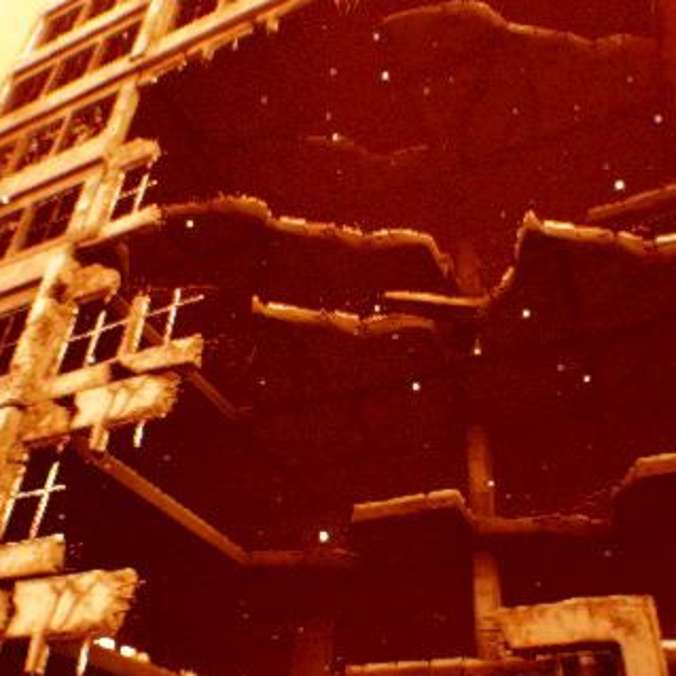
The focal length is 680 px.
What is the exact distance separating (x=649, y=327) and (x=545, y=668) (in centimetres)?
694

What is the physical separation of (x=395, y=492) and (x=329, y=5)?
11932 mm

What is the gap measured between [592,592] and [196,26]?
48.3ft

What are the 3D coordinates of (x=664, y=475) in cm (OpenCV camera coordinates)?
(517, 223, 1039)

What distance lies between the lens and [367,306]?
54.6 feet

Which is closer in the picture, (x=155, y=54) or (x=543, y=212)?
(x=155, y=54)

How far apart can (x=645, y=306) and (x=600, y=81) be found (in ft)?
19.8

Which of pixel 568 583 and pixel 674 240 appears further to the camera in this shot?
pixel 568 583

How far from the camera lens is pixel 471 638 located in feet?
56.4

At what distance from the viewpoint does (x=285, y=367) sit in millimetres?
13732

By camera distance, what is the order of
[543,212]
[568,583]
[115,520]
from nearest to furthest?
[115,520] → [568,583] → [543,212]

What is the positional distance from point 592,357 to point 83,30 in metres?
14.9

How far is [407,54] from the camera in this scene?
15.3 m

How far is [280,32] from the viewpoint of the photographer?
15235 mm

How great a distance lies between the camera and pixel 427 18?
48.4 ft

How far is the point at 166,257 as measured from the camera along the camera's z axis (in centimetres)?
1996

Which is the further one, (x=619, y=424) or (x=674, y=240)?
(x=619, y=424)

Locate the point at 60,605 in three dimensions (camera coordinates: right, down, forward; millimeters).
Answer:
(-3093, 3001, 7208)

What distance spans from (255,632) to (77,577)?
10831 mm

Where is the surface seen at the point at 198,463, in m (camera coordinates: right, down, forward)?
(-3.49, 3.23, 16.73)

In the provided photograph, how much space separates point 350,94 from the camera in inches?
763

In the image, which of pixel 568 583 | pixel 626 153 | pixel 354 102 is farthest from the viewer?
pixel 354 102

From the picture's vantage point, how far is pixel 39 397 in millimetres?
9889
